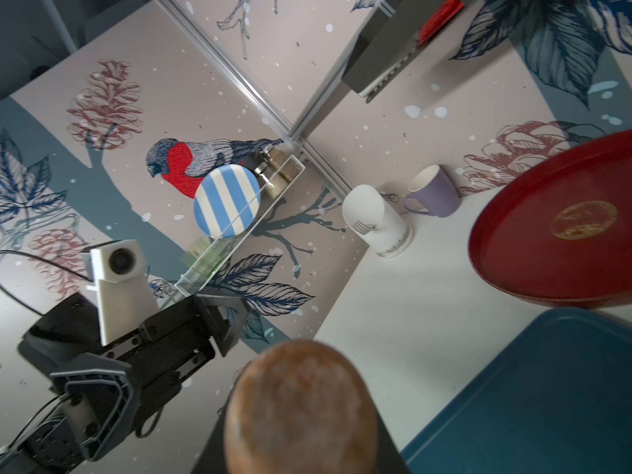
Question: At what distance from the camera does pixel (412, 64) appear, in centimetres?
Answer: about 54.4cm

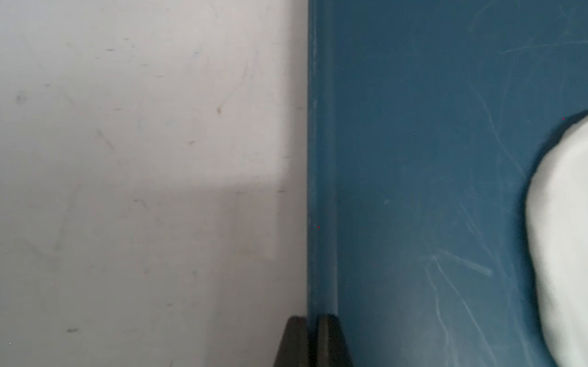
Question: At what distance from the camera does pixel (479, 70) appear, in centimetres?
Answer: about 10.0cm

